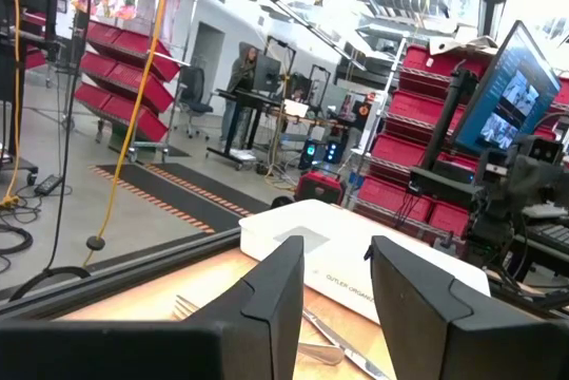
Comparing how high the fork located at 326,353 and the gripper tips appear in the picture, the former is lower.
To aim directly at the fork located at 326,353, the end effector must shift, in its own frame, down.
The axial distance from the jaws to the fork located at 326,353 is 19.1 centimetres.
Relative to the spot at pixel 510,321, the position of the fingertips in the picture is higher.
